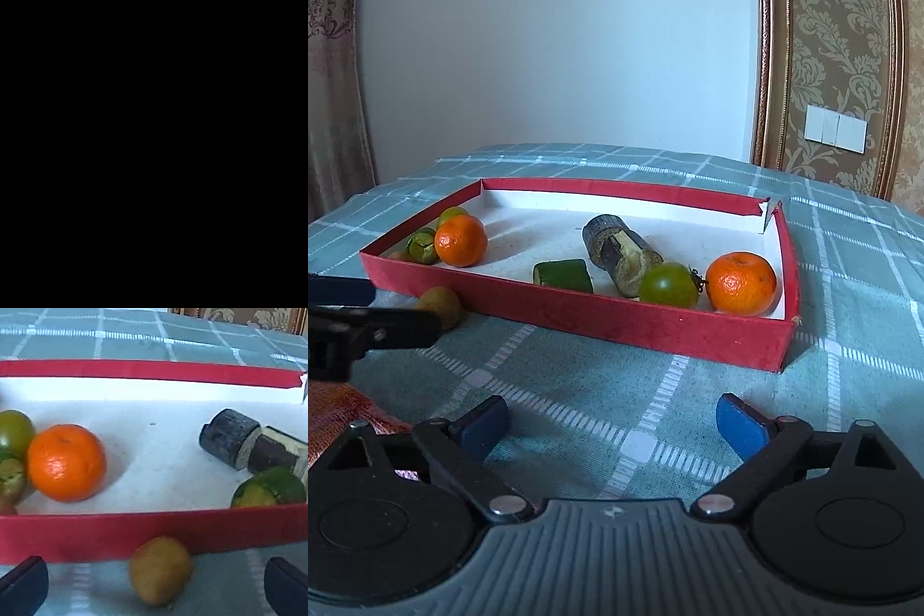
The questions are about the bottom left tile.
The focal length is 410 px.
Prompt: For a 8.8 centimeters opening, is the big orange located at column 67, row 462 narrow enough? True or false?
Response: True.

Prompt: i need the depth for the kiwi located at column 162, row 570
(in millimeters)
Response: I'd say 165 millimeters.

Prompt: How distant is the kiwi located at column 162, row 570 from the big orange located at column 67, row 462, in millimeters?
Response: I get 76 millimeters.

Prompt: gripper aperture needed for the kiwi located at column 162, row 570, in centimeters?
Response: Looks like 2.9 centimeters.

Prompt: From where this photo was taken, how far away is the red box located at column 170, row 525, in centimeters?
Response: Maybe 18.1 centimeters.

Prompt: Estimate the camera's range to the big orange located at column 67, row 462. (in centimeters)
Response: The big orange located at column 67, row 462 sits about 20.4 centimeters away.

